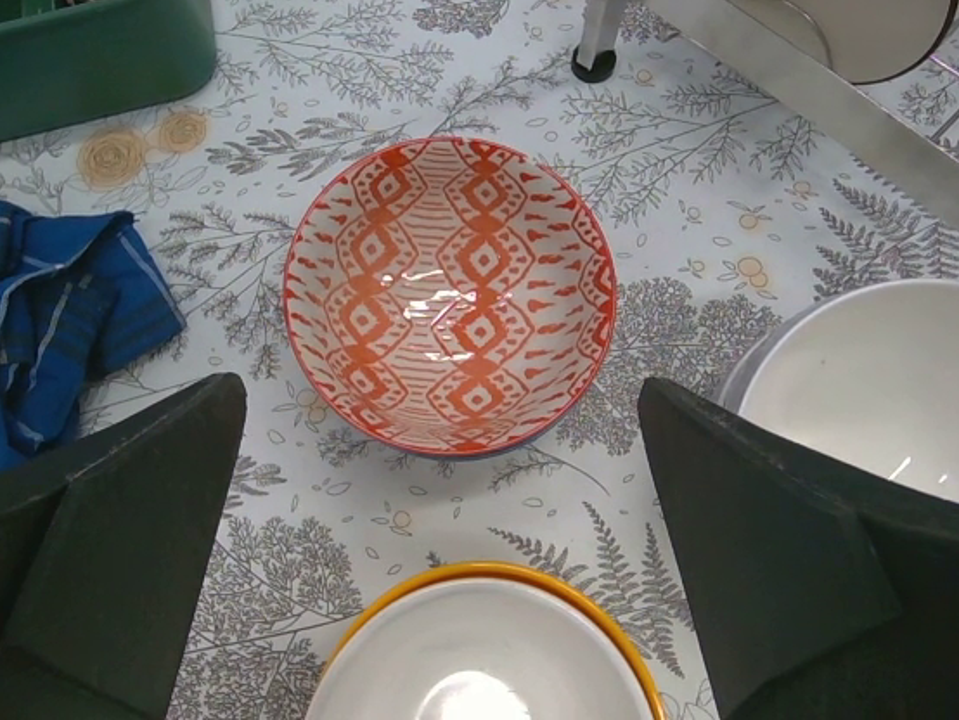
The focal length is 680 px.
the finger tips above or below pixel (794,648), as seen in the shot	above
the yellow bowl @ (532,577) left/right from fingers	right 3.2 cm
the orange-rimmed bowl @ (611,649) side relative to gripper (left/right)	right
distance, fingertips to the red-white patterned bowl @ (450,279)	14.1 cm
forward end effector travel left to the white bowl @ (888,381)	6.7 cm
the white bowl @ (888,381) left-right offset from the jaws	right 17.5 cm
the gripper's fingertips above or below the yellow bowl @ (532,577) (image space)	above
